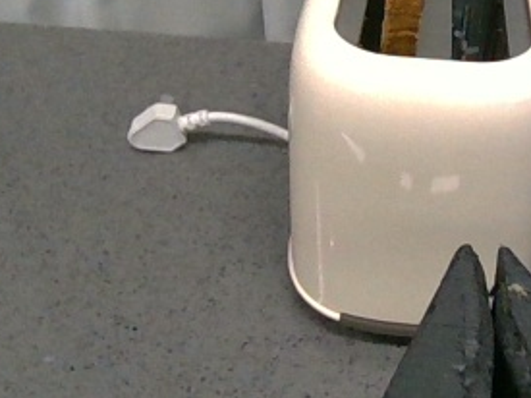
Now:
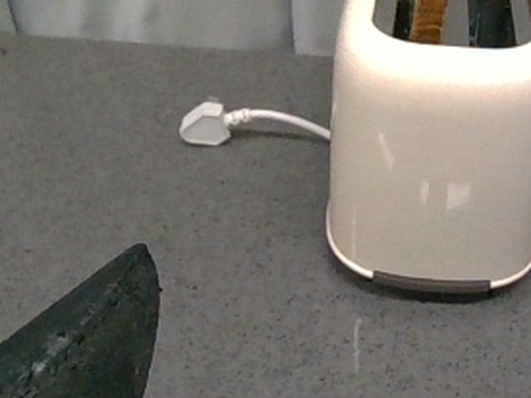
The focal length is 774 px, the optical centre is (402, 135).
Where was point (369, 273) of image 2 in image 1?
[336, 315]
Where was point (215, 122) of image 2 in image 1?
[168, 126]
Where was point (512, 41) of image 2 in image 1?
[504, 48]
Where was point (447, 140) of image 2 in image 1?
[424, 169]
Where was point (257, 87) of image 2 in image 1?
[221, 81]
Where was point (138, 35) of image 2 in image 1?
[91, 20]
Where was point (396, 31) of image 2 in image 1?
[365, 36]
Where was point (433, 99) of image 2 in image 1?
[407, 122]
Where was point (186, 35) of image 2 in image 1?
[144, 20]
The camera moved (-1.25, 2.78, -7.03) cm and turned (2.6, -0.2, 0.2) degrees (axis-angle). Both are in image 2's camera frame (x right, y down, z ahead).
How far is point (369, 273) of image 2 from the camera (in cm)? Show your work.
Match in image 1: (336, 315)
Lens distortion: small
With the camera's turn undone = (336, 315) rotated by (-2.6, 0.2, -0.2) degrees = (339, 353)
Disparity in y = 353 − 273 = 80 px
Pixels from centre = 353 − 135 = 218 px
Depth = (focal length × move down − pixels from centre × move ahead) / disparity = (774 × 2.78 − 218 × (-7.03)) / 80 = (2151.72 − (-1532.54)) / 80 = 3684.26 / 80 = 46.1 cm
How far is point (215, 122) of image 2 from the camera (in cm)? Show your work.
Match in image 1: (168, 126)
Lens distortion: small
With the camera's turn undone = (168, 126) rotated by (-2.6, 0.2, -0.2) degrees = (171, 162)
Disparity in x = 171 − 215 = -44 px
Pixels from centre = 171 − 402 = -231 px
Depth = (focal length × move right − pixels from centre × move ahead) / disparity = (774 × (-1.25) − (-231) × (-7.03)) / (-44) = (-967.5 − 1623.93) / (-44) = -2591.43 / (-44) = 58.9 cm
